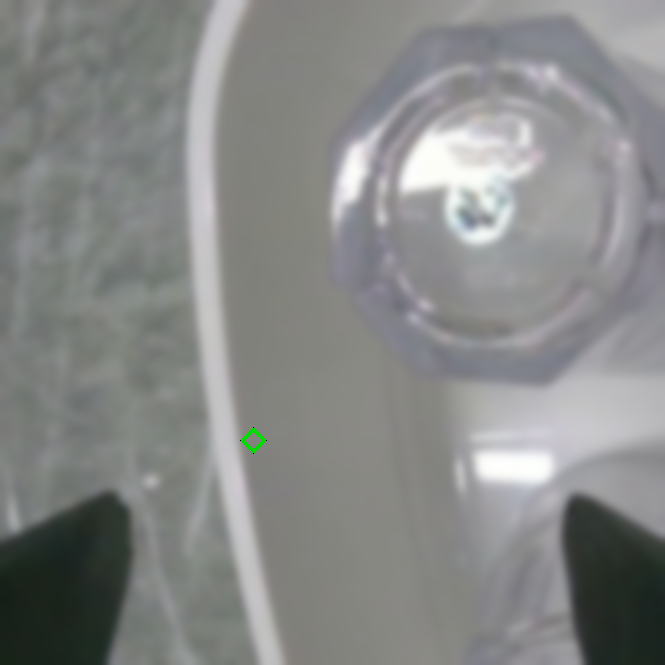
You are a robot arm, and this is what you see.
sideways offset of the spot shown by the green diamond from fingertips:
1in left.
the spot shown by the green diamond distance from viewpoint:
7in.
